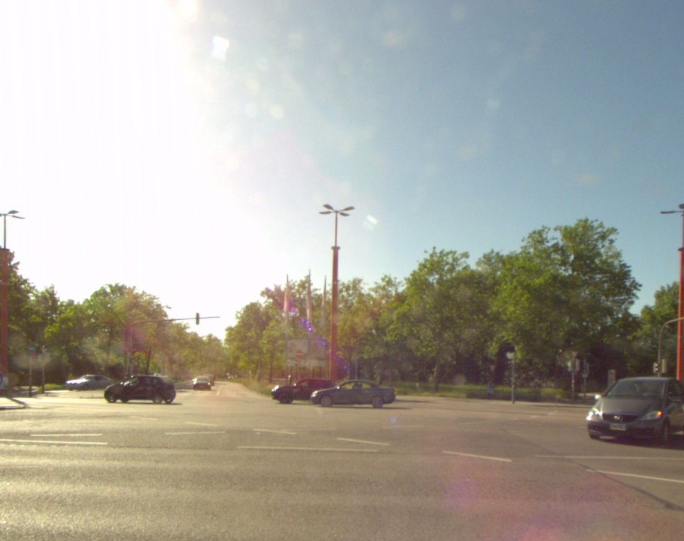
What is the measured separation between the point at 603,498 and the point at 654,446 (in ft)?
23.6

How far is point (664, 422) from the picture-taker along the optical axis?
12424 millimetres

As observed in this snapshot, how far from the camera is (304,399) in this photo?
102 feet

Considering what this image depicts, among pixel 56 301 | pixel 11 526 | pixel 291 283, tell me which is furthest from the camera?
pixel 56 301

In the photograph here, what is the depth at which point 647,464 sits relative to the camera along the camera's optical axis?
10366 mm

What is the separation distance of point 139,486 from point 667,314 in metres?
84.5

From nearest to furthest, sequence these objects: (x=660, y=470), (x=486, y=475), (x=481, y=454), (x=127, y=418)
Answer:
(x=486, y=475) < (x=660, y=470) < (x=481, y=454) < (x=127, y=418)

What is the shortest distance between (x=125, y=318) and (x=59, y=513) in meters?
57.9

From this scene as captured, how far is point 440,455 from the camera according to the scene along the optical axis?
442 inches

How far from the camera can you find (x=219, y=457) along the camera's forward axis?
10384 millimetres

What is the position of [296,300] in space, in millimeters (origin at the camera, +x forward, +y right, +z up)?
(49686, -4000, -2880)

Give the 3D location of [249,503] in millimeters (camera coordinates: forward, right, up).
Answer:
(6744, -1207, -3022)

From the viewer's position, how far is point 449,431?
1580 centimetres

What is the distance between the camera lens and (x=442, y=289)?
5384cm

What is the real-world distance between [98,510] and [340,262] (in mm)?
30952

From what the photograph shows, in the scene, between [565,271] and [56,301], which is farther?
[56,301]

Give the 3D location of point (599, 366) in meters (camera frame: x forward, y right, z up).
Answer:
(54.15, 26.41, -9.73)

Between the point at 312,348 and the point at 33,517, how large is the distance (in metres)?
37.7

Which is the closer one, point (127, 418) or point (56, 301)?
point (127, 418)

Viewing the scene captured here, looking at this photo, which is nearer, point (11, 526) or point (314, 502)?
point (11, 526)

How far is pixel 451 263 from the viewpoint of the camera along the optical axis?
52915mm

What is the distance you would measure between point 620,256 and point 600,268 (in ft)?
18.3

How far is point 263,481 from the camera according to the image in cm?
811
